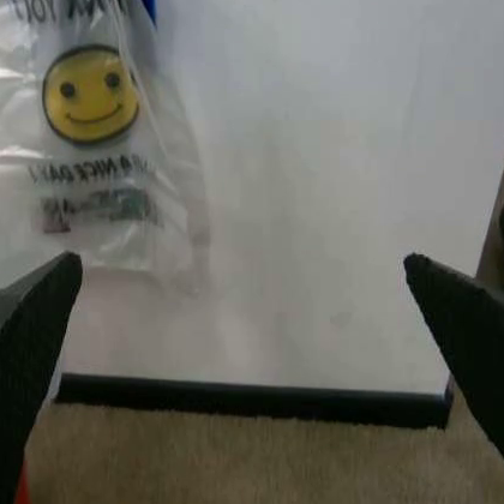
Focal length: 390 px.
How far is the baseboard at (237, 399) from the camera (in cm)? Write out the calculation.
Real size ≈ 73.0 cm
Opposite edges: (58, 394), (450, 407)
Size in the image = √((450 − 58)² + (407 − 394)²) = 392 px
Depth = focal length × real size ÷ size in the image = 390 × 73.0 ÷ 392 = 72.6 cm
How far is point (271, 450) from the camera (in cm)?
67.9
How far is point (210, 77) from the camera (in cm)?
51.9
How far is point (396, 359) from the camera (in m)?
0.673
